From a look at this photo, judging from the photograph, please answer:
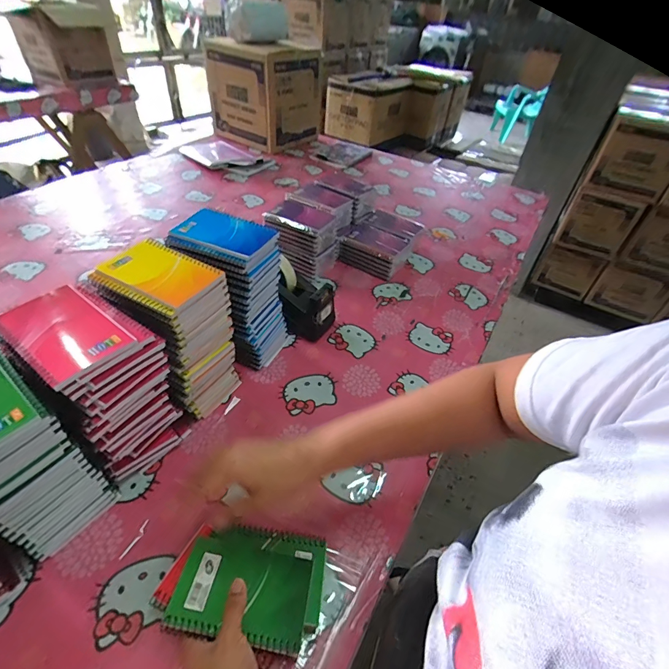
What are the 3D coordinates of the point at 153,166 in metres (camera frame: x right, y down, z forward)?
(-0.585, -0.543, 1.209)

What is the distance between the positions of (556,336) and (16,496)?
2202 millimetres

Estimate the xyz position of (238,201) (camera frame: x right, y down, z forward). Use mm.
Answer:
(-273, -380, 1063)

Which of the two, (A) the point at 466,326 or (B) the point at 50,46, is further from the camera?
(B) the point at 50,46

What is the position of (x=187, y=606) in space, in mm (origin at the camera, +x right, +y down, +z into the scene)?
(-142, 262, 361)

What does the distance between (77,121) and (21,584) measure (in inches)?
90.37

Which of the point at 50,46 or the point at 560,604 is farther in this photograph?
the point at 50,46

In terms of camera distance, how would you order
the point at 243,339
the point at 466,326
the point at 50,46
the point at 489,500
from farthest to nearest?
the point at 50,46 > the point at 489,500 > the point at 466,326 > the point at 243,339

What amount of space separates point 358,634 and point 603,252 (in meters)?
2.138

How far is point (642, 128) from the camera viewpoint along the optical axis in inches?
60.85

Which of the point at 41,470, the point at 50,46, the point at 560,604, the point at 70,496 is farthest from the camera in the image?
the point at 50,46

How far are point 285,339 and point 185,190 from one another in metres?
0.699

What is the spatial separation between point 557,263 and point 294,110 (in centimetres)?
160.0

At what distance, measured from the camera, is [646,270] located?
5.826 feet

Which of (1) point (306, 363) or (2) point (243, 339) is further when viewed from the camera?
(1) point (306, 363)

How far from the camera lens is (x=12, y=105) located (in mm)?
1604

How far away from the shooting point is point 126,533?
0.435m

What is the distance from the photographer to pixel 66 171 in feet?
7.056

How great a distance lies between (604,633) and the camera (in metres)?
0.165

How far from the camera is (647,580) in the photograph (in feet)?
0.543

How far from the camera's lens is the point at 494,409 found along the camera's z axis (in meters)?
0.368

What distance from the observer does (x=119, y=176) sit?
45.17 inches

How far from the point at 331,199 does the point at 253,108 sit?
0.644 m
